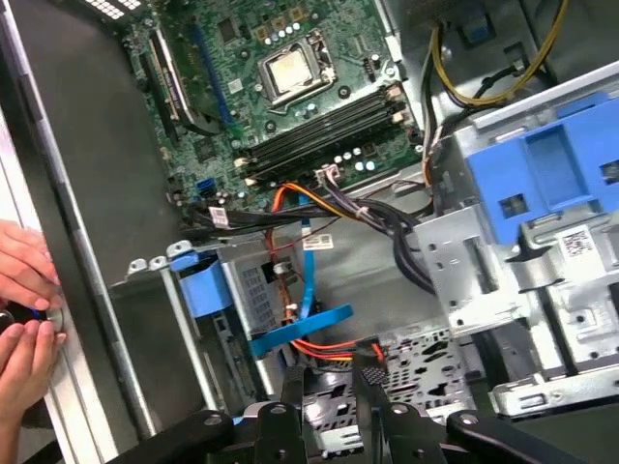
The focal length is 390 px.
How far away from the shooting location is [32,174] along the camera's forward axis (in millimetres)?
245

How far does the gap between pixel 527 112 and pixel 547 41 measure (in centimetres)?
11.2

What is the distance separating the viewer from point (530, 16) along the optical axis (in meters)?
0.306

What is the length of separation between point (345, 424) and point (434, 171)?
6.84 inches

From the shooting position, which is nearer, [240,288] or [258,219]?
[240,288]

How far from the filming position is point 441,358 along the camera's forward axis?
0.933 ft

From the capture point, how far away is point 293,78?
353 millimetres

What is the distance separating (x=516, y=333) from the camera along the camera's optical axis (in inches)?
8.11

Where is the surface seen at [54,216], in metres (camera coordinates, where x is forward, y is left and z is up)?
(0.243, 0.162, 0.014)

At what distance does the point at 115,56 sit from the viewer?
0.384m

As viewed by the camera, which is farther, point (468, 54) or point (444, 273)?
point (468, 54)

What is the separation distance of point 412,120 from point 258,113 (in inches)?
5.68

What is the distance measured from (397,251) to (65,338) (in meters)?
0.436

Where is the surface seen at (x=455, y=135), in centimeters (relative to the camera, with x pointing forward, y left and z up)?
(19.1, -7.4, 5.1)

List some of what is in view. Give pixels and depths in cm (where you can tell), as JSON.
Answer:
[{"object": "blue data cable", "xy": [303, 333]}, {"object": "rail", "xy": [201, 287], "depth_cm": 23.8}]

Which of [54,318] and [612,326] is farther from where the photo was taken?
[54,318]

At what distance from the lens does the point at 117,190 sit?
0.314m

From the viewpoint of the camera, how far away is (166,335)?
0.316m
